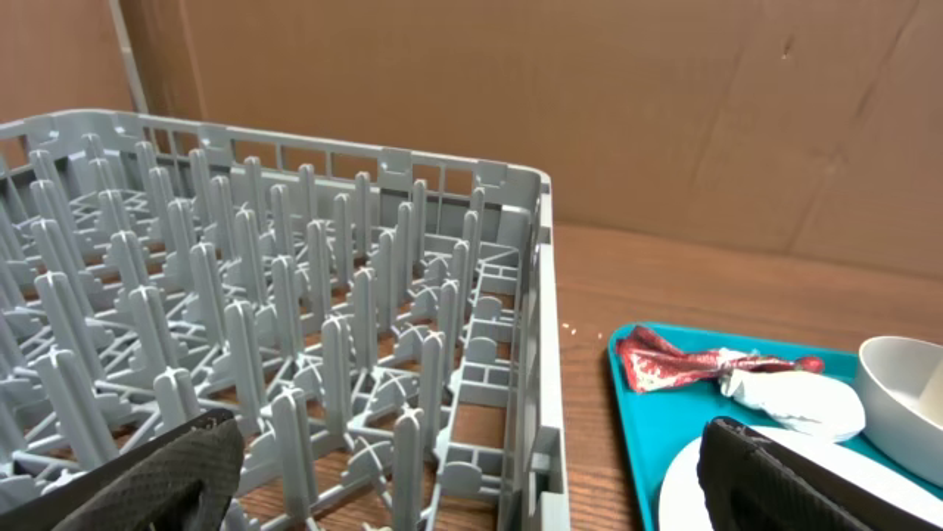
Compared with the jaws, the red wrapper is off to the right.
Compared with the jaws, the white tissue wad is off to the right.
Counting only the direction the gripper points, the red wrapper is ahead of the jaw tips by 21.7 centimetres.
